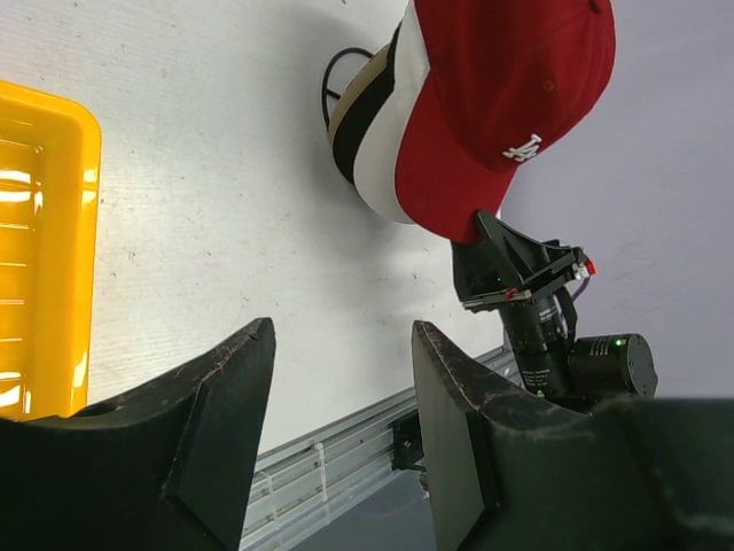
Question: Is the white cap at (377, 161) more remote from the camera than the point at (320, 269)? (yes/no)
Answer: no

Question: Is the point at (482, 366) more remote from the camera than the point at (398, 204)? (yes/no)
Answer: no

Question: Is the point at (270, 38) more remote from the camera than the point at (549, 170)? (yes/no)
Answer: no

Question: Is the point at (617, 181) more remote from the camera than the point at (236, 271)? (yes/no)
Answer: yes

Question: distance from the white cap at (377, 161) to the point at (320, 269)? No need to be exact.
Answer: About 14 cm.

